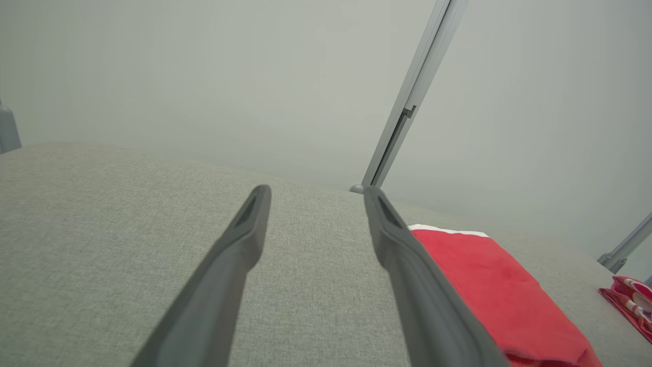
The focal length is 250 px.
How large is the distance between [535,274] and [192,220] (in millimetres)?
480

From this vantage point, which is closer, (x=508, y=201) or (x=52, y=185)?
(x=52, y=185)

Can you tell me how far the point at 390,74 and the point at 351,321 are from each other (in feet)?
1.850

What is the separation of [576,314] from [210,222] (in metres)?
0.474

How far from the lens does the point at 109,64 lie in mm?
569

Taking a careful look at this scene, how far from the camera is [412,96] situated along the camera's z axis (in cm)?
64.6

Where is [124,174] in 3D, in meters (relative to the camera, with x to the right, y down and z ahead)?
(-0.263, -0.002, 0.315)

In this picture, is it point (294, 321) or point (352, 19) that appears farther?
point (352, 19)

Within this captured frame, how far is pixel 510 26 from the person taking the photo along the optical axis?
0.572m

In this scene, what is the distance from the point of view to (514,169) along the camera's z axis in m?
0.747

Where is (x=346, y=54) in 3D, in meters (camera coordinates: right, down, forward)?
(0.050, -0.287, 0.585)

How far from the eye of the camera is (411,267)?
69 millimetres

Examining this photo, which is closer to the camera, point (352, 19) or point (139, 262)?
point (139, 262)

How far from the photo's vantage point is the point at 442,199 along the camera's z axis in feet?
2.600

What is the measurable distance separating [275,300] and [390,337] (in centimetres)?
10.4

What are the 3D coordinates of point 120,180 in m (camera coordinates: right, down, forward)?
(-0.254, 0.007, 0.299)

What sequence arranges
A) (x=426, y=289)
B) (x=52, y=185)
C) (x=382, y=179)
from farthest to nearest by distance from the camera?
(x=382, y=179) > (x=52, y=185) > (x=426, y=289)

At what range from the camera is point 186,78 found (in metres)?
0.593

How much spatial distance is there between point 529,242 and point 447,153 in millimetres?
324

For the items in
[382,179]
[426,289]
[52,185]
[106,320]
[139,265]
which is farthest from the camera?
[382,179]

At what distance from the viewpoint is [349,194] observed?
0.437 meters

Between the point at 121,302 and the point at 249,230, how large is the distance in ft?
0.579

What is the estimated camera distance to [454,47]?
59.2cm
